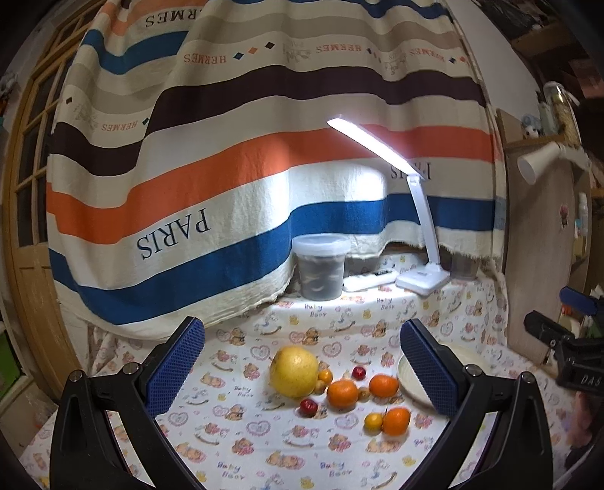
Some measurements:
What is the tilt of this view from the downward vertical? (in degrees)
81
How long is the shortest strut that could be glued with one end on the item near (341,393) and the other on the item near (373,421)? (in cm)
4
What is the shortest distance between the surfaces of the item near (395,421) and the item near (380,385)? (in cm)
6
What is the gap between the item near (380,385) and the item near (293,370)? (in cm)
9
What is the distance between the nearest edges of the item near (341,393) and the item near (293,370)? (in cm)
2
